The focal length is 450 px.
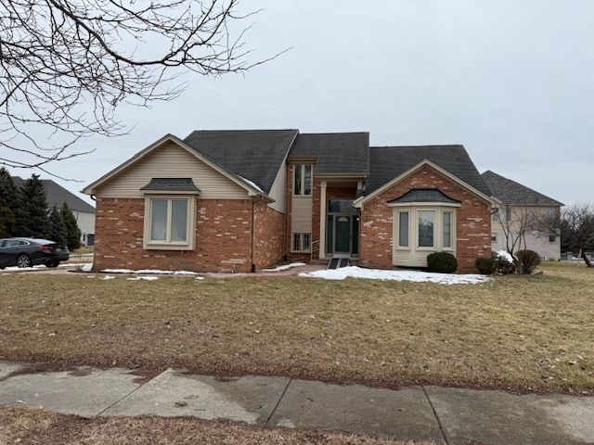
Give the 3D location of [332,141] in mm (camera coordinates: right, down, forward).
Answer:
(1883, -4280, 23578)

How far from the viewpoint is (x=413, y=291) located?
38.9 ft

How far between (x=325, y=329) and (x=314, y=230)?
47.6 ft

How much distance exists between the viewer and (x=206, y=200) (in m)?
15.8

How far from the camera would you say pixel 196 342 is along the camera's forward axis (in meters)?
6.66

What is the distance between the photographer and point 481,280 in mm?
14734

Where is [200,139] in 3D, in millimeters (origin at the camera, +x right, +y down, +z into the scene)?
(-5090, -4402, 23703)

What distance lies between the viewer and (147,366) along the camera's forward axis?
5840 mm

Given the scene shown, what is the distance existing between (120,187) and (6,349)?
1039cm

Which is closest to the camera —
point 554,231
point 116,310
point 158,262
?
point 116,310

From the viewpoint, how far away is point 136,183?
1616 centimetres

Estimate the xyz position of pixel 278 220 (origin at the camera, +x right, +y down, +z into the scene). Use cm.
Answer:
(-83, -11, 2059)

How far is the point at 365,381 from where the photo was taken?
5.32 metres

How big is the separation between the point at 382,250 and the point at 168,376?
13383 mm

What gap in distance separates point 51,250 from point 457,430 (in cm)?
1950

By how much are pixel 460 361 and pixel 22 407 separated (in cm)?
511

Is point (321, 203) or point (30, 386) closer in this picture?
point (30, 386)

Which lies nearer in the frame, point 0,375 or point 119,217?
point 0,375

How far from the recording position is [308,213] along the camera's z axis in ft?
72.7

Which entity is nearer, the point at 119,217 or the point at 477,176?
the point at 119,217

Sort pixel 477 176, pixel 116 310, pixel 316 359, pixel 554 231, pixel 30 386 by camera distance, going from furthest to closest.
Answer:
pixel 554 231 > pixel 477 176 > pixel 116 310 > pixel 316 359 > pixel 30 386

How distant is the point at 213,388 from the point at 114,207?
12.8 metres

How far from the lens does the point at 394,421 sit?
4129 millimetres
